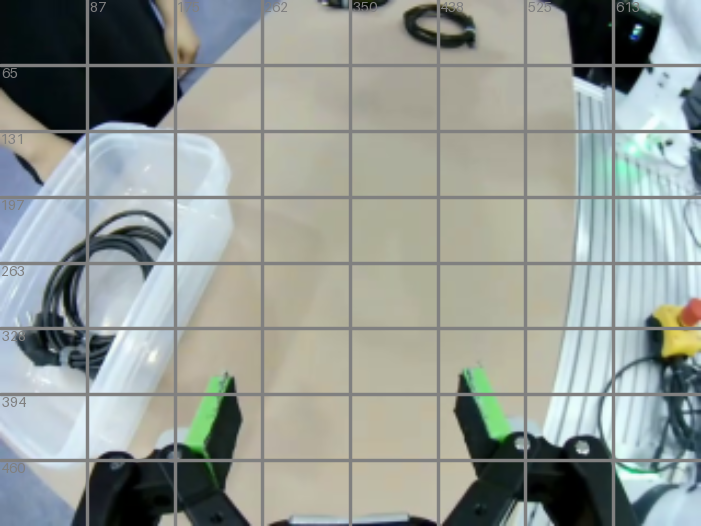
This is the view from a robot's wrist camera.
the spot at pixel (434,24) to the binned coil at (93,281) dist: 70.2 cm.
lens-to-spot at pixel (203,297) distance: 40.2 cm.
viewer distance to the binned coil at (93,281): 39.9 cm.
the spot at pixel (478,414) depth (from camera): 11.1 cm.
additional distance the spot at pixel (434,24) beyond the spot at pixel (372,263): 22.0 cm.
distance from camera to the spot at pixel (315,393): 35.8 cm.
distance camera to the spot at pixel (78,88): 50.7 cm.
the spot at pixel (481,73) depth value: 56.5 cm.
